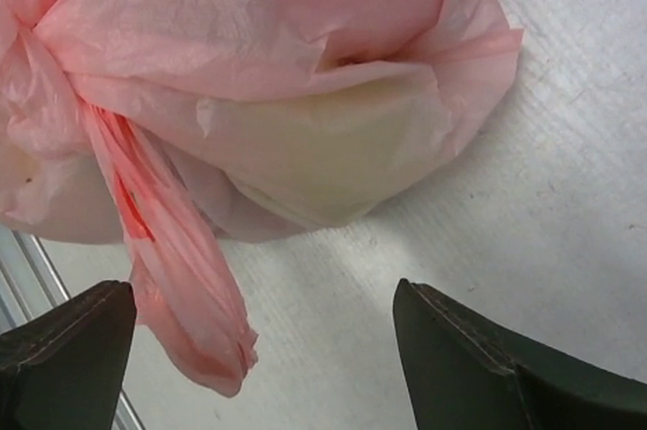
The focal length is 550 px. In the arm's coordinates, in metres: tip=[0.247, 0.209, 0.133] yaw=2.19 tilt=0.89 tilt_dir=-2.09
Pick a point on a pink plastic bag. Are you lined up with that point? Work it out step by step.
Pink plastic bag: pixel (258, 58)
Going straight down, the gripper lands at: (380, 234)
Gap right in the picture ≈ -0.008 m
Gap up in the picture ≈ 0.065 m
Picture right, in the arm's axes = (cos(yaw), sin(yaw)) = (cos(2.19), sin(2.19)) = (-0.580, 0.814)
Picture up, in the arm's axes = (-sin(yaw), cos(yaw)) = (-0.814, -0.580)
Move = gap right × picture right + gap up × picture up = -0.008 × (-0.580, 0.814) + 0.065 × (-0.814, -0.580) = (-0.048, -0.044) m
New position = tip + move = (0.247, 0.209) + (-0.048, -0.044) = (0.199, 0.165) m
Length of the move = √((-0.048)² + (-0.044)²) = 0.065 m
Lined up (within 0.02 m)? 0.065 ≥ 0.02, so no
